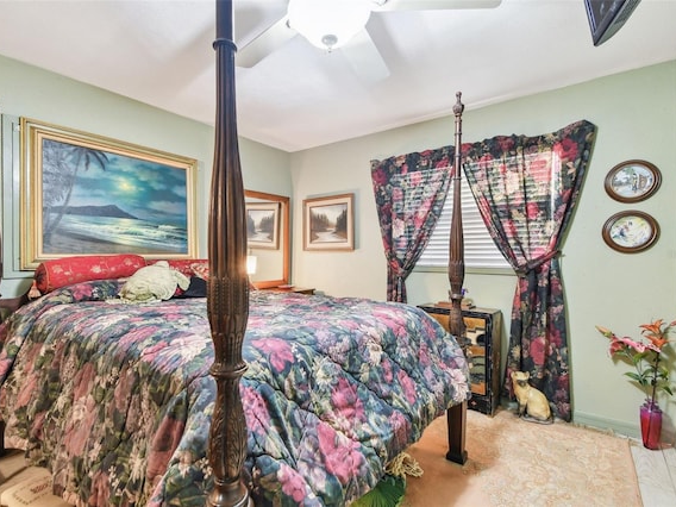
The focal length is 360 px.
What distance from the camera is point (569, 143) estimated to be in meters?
2.76

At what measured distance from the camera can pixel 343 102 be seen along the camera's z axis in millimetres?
3208

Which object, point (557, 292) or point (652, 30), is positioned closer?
point (652, 30)

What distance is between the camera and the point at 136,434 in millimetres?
1102

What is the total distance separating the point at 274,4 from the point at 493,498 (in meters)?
2.79

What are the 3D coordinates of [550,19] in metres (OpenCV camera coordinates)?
(1.21, -1.33, 2.07)

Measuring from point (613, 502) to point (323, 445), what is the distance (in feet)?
5.64

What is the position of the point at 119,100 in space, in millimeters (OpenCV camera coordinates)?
(-1844, -1290, 2978)

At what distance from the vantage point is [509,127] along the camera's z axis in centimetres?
311

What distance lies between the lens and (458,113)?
7.12ft

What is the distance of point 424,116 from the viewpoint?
3.49 m

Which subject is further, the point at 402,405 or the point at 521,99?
the point at 521,99

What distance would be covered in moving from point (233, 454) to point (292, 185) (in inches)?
160

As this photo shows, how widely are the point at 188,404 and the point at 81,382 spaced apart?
2.40 feet

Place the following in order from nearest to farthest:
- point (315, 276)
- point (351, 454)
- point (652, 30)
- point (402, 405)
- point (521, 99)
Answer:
point (351, 454) < point (402, 405) < point (652, 30) < point (521, 99) < point (315, 276)

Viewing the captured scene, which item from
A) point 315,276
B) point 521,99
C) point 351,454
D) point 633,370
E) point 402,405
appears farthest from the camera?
point 315,276

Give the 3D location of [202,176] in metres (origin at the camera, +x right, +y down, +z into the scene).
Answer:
(-1.36, -0.77, 3.58)

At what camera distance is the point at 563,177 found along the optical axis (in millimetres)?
2776

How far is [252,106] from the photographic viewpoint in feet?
10.7

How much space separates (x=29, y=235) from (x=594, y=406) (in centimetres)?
426

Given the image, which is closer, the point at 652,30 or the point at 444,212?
the point at 652,30

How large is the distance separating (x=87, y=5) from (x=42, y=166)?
4.03ft

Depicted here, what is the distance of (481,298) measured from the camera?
10.6 ft
